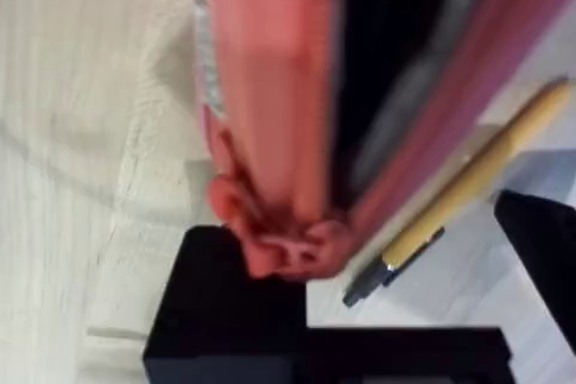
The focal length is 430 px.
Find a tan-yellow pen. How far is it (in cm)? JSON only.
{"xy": [468, 183], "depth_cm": 20.0}
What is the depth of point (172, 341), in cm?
11.3
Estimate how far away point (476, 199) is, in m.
0.211
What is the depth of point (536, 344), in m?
0.266
